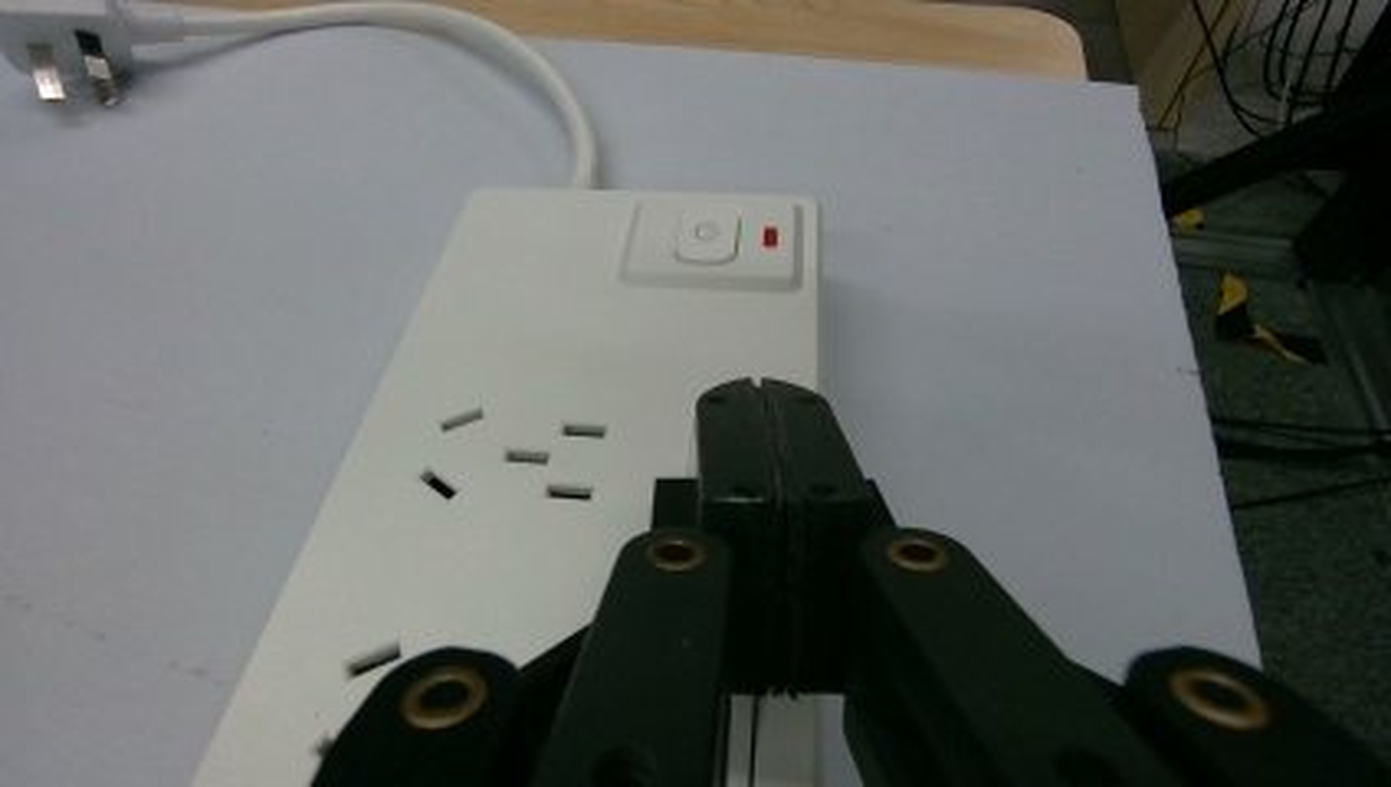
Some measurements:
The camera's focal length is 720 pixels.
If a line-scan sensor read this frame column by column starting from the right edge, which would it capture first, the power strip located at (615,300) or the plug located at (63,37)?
The power strip
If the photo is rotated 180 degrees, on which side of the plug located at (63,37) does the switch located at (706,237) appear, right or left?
Left
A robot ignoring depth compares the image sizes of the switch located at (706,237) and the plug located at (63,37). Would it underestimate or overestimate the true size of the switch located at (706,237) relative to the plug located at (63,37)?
Overestimate
